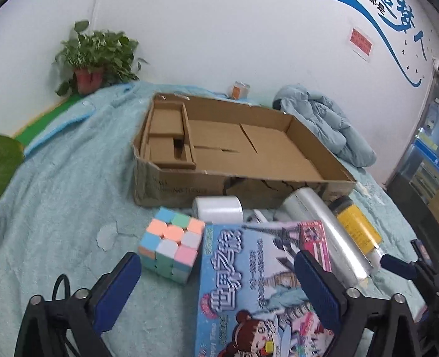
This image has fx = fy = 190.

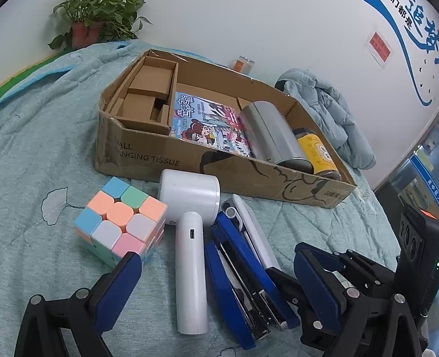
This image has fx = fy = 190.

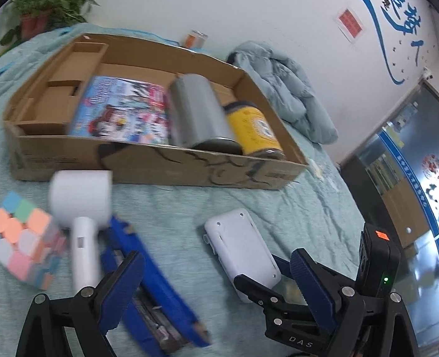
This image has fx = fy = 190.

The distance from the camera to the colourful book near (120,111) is 226 mm.
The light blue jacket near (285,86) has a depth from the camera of 598 mm.
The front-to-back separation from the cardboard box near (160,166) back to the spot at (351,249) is 154 mm.
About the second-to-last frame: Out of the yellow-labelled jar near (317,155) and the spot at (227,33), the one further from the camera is the spot at (227,33).
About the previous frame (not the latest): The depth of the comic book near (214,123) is 306 mm.
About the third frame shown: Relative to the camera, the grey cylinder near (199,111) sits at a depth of 232 mm.
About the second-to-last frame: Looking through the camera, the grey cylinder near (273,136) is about 275 mm away.
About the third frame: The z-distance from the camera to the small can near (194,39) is 714 mm.
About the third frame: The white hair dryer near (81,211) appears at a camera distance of 130 mm.
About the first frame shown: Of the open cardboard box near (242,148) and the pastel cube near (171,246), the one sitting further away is the open cardboard box.
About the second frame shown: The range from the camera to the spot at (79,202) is 169 mm.
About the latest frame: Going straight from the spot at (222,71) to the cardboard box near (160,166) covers 398 mm.
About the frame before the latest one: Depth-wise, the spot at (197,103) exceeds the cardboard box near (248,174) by 89 mm.
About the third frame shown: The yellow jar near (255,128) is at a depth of 269 mm.
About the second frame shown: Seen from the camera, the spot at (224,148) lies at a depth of 270 mm.
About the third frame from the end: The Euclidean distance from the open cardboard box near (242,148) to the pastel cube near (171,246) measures 353 mm.
